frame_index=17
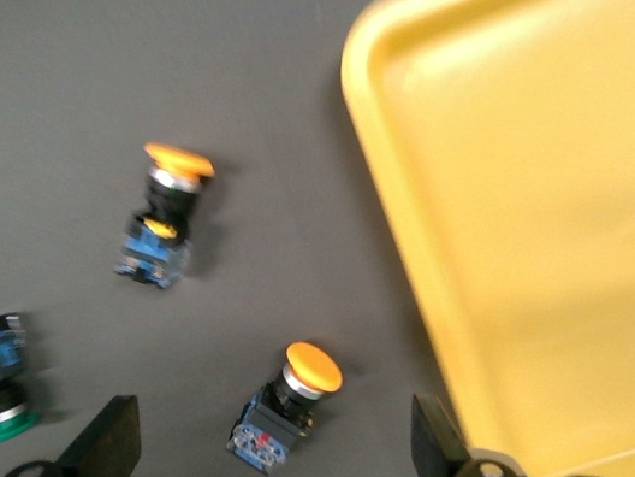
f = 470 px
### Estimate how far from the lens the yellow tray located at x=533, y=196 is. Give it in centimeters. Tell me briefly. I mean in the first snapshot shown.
Roughly 28.7 cm.

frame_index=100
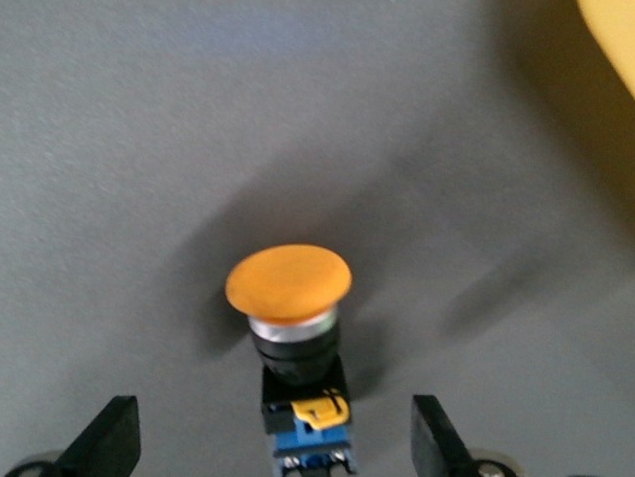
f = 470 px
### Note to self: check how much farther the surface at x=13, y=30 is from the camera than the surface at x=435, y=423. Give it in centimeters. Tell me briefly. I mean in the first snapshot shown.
About 15.3 cm.

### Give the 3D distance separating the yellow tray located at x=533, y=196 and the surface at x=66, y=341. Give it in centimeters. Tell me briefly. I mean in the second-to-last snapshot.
31.6 cm

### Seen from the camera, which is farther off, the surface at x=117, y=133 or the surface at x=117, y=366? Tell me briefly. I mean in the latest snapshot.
The surface at x=117, y=366.

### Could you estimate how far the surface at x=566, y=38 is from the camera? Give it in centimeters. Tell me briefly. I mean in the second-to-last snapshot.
About 27.5 cm.

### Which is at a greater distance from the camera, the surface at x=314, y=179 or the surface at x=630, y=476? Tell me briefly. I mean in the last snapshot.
The surface at x=630, y=476 is the farther one.

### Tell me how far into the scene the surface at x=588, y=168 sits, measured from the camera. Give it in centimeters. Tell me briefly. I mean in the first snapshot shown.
That's 28.5 cm.

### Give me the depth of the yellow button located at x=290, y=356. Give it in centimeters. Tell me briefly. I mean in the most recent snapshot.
14.0 cm from the camera.

